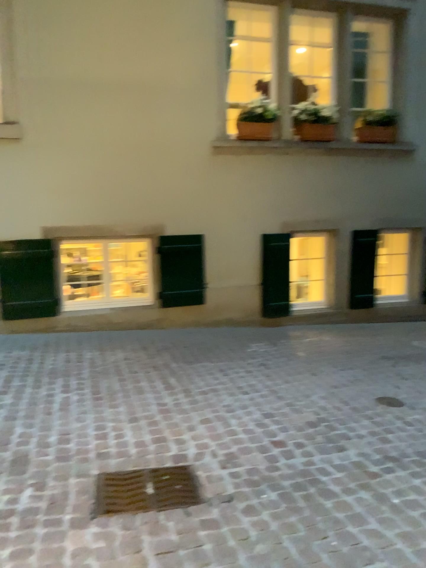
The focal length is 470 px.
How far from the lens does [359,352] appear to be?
15.0 feet

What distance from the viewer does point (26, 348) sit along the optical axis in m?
4.38

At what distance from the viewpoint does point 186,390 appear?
3512mm

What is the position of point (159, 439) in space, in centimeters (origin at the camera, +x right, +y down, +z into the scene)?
(-31, 95, 277)

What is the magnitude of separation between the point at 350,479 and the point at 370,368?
6.32 ft

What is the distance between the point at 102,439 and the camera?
8.97ft

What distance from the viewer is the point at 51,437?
2730mm

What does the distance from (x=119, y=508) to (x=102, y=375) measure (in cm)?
175

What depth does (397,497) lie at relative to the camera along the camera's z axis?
2.20 metres

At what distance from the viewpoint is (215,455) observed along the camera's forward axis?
2604 mm

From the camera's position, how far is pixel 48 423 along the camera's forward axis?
289cm

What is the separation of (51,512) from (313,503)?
1165mm

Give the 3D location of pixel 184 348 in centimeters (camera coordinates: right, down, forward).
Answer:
(-27, 69, 457)

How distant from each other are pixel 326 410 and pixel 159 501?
4.83ft

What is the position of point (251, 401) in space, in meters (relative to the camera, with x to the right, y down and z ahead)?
(0.27, 0.88, 3.34)

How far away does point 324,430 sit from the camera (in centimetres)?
291
